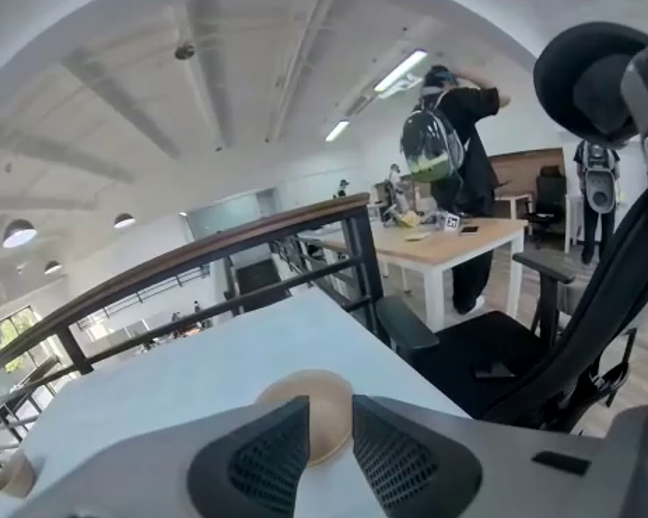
Prompt: Next, the distance between the spot at <349, 380> and the spot at <490, 296>.
A. 1.36 m
B. 2.13 m
C. 3.34 m
Response: B

Prompt: I want to know how far the spot at <447, 263> is from the camera.
A. 2.55 m
B. 1.35 m
C. 0.72 m
D. 4.82 m
Response: C

Prompt: Depth of the spot at <490, 296> from the viewer?
A. 0.77 m
B. 1.70 m
C. 0.35 m
D. 3.72 m
Response: B

Prompt: Tell me how far into the scene the spot at <469, 297> sits, measured from the camera.
A. 1.51 m
B. 2.38 m
Response: A

Prompt: Which is further off, the spot at <287, 385> or the spot at <298, 102>?
A. the spot at <287, 385>
B. the spot at <298, 102>
Response: B

Prompt: Tell me the distance from the camera to the spot at <268, 109>.
A. 2.41 m
B. 4.34 m
C. 1.34 m
Response: B

Prompt: Range to the spot at <349, 380>?
A. 0.37 m
B. 0.26 m
Response: B

